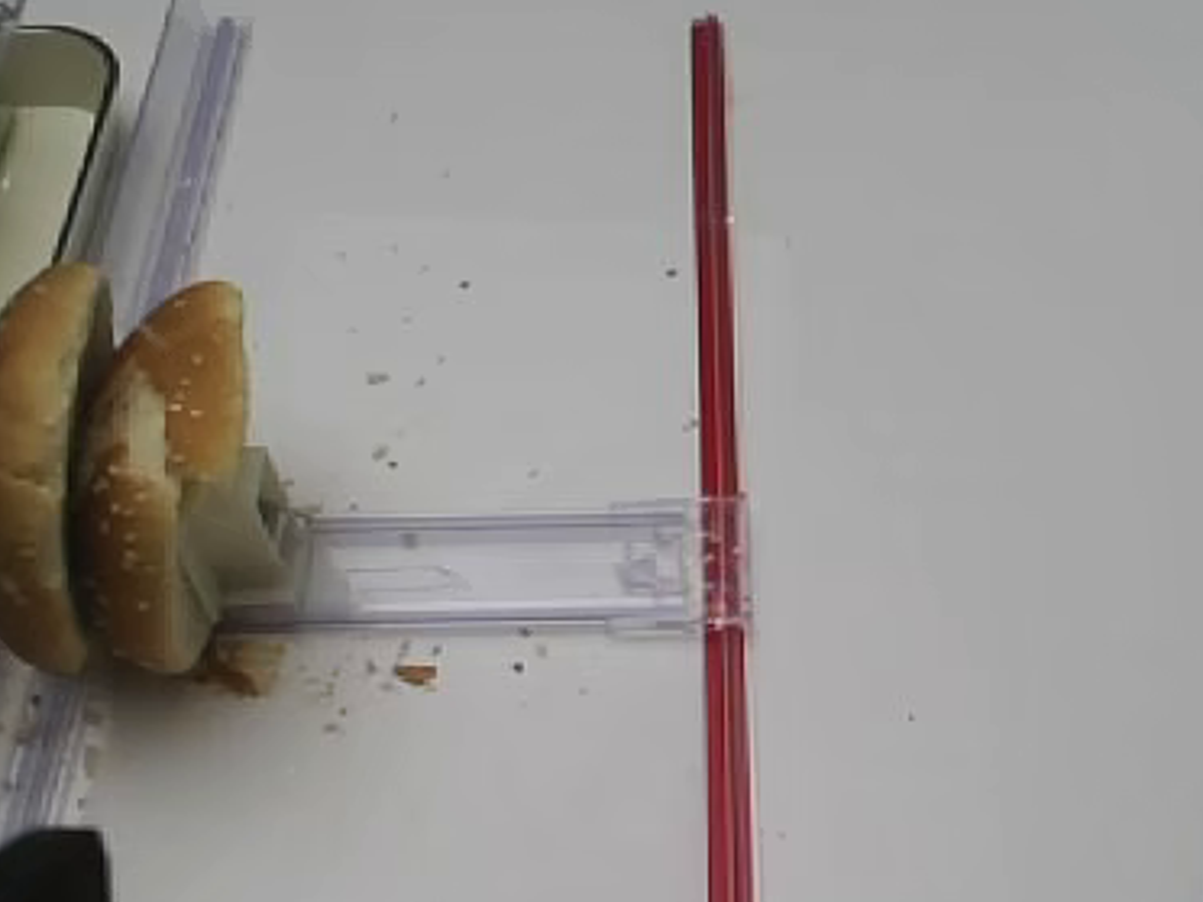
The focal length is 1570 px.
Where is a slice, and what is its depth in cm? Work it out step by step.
Location: (50, 341)
Opposite edges: (15, 651), (40, 277)
Size in pixels = √((40 - 15)² + (651 - 277)²) = 375 px
Real size ≈ 7.7 cm
Depth = focal length × real size / size in pixels = 1570 × 7.7 / 375 = 32.2 cm
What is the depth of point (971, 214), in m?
0.46
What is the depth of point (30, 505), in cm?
30.8
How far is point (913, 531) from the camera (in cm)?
39.4
